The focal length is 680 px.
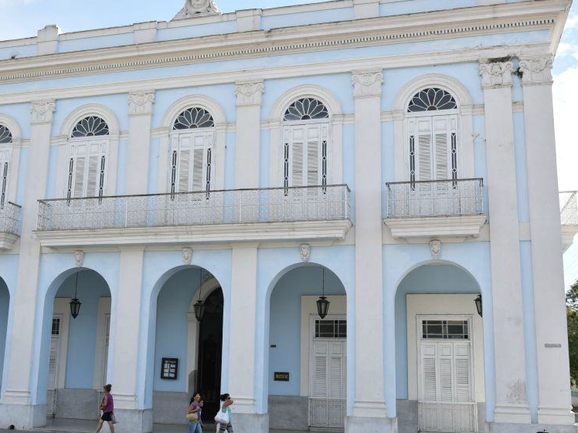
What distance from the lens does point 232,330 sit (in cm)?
1556

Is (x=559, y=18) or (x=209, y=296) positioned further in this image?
(x=209, y=296)

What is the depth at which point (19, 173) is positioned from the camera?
1780 cm

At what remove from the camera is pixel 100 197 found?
53.6ft

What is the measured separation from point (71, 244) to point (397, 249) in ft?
25.7

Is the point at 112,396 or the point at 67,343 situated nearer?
the point at 112,396

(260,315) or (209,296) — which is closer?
(260,315)

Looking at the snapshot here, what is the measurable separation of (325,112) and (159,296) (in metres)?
6.74

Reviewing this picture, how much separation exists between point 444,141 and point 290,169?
3576mm

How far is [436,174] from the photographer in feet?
50.9

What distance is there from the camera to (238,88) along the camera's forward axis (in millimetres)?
16828

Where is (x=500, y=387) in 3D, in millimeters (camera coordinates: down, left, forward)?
(3487, -4285, 14014)

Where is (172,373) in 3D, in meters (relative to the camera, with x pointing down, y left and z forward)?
(4.17, 3.09, 17.87)

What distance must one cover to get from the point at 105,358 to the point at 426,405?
28.2ft

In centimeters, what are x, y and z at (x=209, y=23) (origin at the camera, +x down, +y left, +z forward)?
(-492, 202, 1743)

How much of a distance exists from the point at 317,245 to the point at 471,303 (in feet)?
14.1

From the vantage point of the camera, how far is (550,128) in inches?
589

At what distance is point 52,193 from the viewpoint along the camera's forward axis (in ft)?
57.3

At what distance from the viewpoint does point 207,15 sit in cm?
1747

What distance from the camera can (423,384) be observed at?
16.7m

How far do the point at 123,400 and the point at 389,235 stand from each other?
7312 millimetres
